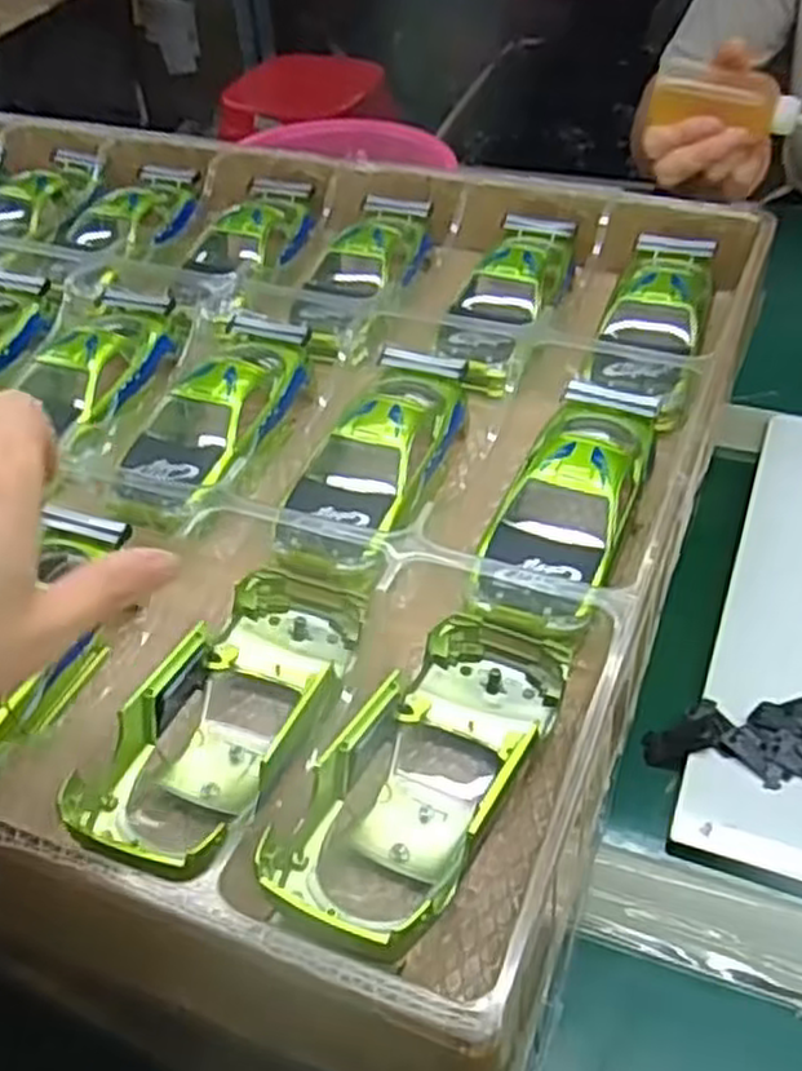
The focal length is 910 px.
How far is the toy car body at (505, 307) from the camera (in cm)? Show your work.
Edges: (557, 219), (466, 386)
True size ≈ 10.0 cm
Size in the image = √((557 - 466)² + (386 - 219)²) = 190 px
Distance = focal length × true size / size in the image = 910 × 10.0 / 190 = 47.9 cm
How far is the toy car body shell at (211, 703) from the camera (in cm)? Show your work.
Edges: (333, 585), (114, 859)
True size ≈ 12.0 cm
Size in the image = √((333 - 114)² + (859 - 585)²) = 351 px
Distance = focal length × true size / size in the image = 910 × 12.0 / 351 = 31.1 cm
